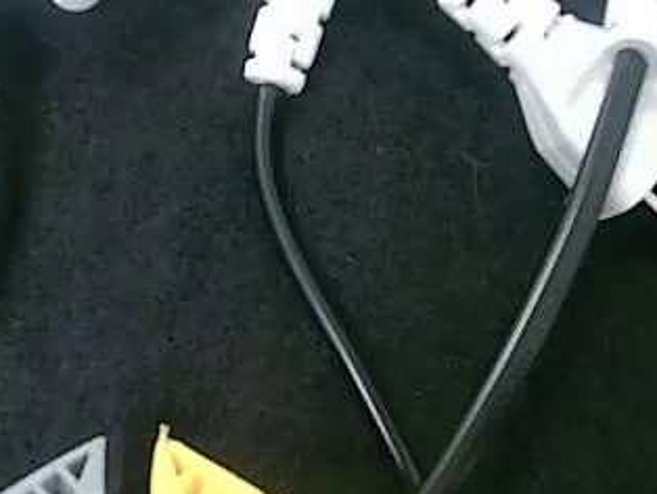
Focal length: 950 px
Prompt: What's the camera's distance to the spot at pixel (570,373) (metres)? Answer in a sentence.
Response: The z-distance from the camera to the spot at pixel (570,373) is 0.141 m.

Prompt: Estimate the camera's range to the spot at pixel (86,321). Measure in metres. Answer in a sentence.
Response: The distance between the lens and the spot at pixel (86,321) is 0.129 m.

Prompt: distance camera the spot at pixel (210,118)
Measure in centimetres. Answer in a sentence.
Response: The camera is separated from the spot at pixel (210,118) by 13.7 cm.

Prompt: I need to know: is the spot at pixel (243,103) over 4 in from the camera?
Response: yes

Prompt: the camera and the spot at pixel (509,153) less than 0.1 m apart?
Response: no

